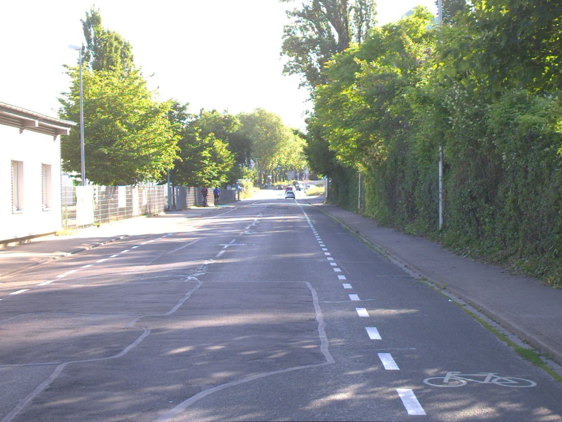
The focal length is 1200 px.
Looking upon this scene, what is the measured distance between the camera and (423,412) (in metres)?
8.60

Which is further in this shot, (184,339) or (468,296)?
(468,296)

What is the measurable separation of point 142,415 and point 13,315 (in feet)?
23.7

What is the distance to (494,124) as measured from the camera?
24.3 m

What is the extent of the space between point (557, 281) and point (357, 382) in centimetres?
911

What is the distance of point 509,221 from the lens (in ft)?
78.7

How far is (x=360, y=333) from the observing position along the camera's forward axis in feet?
42.6

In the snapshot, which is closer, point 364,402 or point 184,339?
point 364,402

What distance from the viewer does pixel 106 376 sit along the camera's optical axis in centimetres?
993

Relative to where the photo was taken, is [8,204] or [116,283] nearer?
[116,283]

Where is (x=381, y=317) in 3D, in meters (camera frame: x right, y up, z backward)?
(1.23, -1.28, -14.63)

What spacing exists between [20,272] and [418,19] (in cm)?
2918

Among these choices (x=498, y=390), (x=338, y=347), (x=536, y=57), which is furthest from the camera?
(x=536, y=57)

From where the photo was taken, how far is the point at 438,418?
8.26 metres

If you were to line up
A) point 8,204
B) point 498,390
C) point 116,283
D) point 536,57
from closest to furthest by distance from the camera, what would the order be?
point 498,390
point 536,57
point 116,283
point 8,204

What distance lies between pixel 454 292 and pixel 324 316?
454 centimetres

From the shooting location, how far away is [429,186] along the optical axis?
36231 mm

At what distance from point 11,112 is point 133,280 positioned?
11.6 m

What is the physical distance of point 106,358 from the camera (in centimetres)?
1102

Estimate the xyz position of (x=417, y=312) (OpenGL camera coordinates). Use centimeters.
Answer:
(172, -127, -1520)

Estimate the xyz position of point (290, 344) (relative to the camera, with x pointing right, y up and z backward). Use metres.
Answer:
(0.09, -1.31, -11.86)

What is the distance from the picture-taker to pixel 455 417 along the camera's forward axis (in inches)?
329

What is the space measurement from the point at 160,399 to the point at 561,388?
10.6ft
